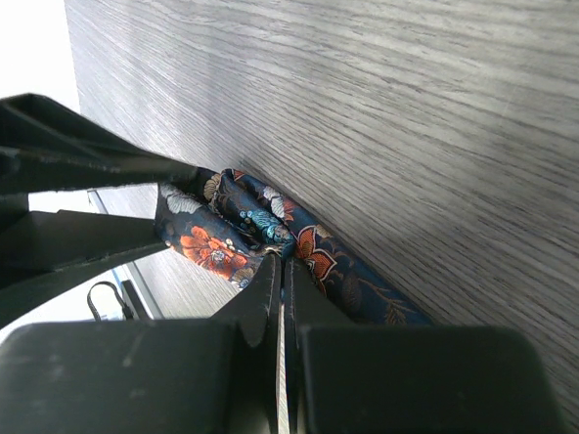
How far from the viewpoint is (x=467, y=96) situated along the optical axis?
0.086 metres

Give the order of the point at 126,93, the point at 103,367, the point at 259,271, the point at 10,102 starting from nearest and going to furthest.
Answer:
the point at 103,367, the point at 259,271, the point at 10,102, the point at 126,93

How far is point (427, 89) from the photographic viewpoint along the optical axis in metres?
0.094

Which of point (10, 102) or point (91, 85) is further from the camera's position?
point (91, 85)

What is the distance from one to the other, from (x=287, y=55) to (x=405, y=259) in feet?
0.270

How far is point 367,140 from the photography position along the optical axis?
0.114 metres

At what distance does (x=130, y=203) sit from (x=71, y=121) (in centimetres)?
22.0

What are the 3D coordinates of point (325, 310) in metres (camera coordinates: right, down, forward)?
(0.009, 0.023, 0.092)

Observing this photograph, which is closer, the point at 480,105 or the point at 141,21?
the point at 480,105

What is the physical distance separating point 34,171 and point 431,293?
136 mm

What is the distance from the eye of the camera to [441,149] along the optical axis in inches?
3.73

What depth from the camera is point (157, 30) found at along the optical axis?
0.763 feet

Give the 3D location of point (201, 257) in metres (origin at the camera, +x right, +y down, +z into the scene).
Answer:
(-0.038, 0.018, 0.167)

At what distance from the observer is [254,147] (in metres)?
0.168

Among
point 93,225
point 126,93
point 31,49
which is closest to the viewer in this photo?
point 93,225

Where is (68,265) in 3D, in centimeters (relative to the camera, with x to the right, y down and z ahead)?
(-9.1, 2.0, 15.7)

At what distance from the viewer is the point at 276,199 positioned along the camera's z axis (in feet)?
0.501

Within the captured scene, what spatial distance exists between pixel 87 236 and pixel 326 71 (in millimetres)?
132

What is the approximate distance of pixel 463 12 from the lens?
8.4 cm

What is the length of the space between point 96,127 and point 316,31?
0.113 m

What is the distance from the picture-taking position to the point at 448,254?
99 millimetres

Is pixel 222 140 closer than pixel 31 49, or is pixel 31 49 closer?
pixel 222 140
